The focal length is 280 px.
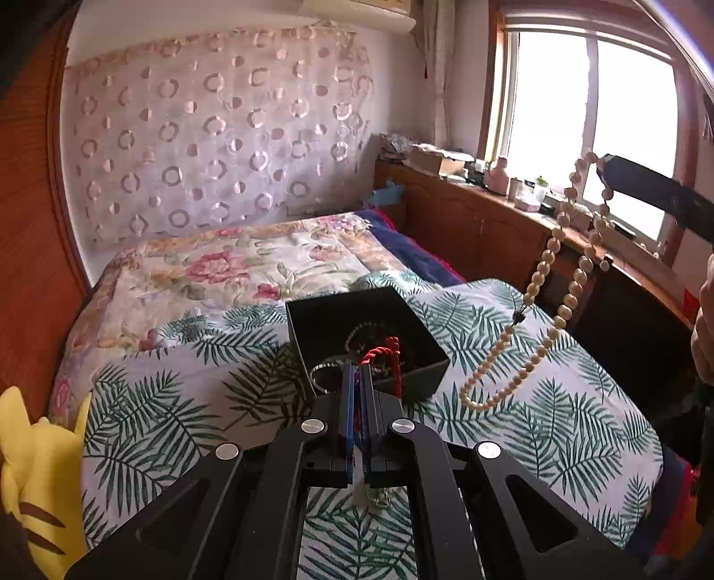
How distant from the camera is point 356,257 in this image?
1103 mm

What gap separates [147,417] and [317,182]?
2.05 m

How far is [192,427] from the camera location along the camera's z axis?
210 millimetres

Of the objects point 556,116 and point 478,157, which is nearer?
point 556,116

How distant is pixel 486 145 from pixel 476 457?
6.947 ft

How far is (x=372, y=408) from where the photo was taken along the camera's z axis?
0.293ft

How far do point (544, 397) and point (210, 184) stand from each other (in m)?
2.06

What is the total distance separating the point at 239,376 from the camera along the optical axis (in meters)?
0.27

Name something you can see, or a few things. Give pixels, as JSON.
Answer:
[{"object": "window", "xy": [589, 130]}]

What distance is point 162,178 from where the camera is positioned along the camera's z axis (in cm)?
138.0

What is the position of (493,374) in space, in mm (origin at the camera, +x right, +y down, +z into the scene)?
(165, 85, 296)

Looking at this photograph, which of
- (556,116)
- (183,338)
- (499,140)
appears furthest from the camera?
(499,140)

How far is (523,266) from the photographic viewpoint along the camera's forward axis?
1225mm

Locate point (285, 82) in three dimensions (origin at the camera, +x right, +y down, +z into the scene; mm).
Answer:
(-495, -1529, 1398)

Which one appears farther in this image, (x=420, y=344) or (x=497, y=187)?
(x=497, y=187)

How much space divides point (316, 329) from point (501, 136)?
209.0 centimetres

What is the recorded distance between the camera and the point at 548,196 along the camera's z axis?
1271 millimetres

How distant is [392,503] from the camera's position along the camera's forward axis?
7.02 inches
